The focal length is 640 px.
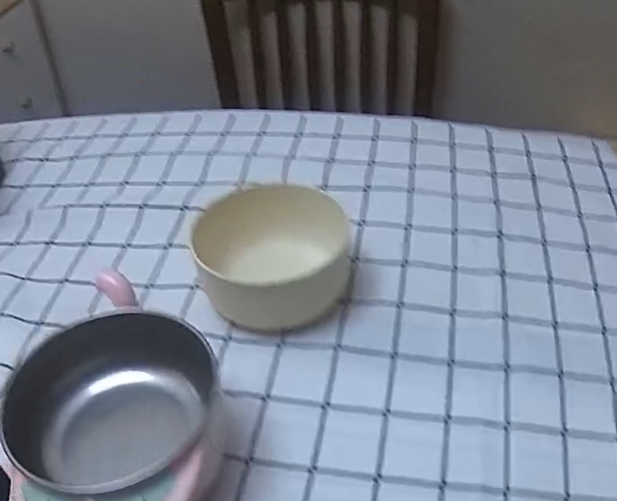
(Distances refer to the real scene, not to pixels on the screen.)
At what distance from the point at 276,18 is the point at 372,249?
0.878m

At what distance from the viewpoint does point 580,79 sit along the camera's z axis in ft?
4.067

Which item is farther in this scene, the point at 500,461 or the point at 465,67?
the point at 465,67

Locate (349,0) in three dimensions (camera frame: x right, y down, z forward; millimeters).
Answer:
(84, -503, 1218)

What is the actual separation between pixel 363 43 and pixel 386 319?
36.98 inches

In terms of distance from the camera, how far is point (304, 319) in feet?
1.445

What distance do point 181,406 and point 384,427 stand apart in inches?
4.91

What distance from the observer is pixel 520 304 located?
0.462 metres

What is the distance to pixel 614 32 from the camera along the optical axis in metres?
1.155

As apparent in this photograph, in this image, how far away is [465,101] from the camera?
1319 millimetres

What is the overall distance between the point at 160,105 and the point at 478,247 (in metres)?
1.083

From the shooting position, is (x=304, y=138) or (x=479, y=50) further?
(x=479, y=50)

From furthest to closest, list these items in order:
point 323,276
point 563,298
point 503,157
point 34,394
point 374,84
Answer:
point 374,84
point 503,157
point 563,298
point 323,276
point 34,394

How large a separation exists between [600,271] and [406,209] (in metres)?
0.172

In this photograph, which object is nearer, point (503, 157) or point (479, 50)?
point (503, 157)

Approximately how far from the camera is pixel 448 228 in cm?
53.0

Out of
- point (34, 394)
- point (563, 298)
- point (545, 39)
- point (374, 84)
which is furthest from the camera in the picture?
point (374, 84)

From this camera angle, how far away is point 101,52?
53.11 inches

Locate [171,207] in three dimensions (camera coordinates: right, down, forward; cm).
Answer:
(-12.1, -4.1, 57.1)

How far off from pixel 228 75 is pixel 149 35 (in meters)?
0.211

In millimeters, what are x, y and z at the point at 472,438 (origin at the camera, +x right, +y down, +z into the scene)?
(102, 111, 373)

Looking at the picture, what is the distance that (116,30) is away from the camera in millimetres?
1314

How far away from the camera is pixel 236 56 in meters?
1.286
